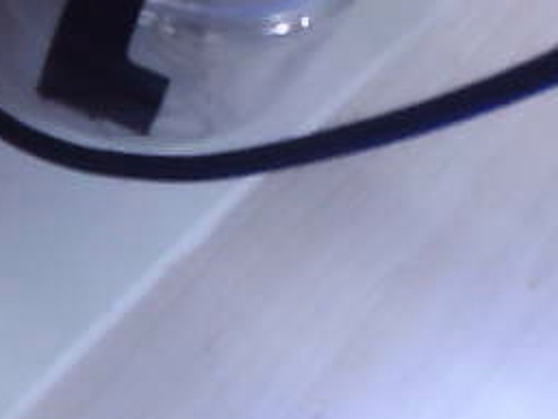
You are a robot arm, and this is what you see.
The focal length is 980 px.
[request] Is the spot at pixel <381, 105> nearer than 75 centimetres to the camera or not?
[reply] Yes
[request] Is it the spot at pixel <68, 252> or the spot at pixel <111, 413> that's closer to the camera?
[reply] The spot at pixel <68, 252>
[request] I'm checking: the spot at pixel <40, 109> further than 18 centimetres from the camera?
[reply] Yes
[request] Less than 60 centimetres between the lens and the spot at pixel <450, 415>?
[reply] Yes
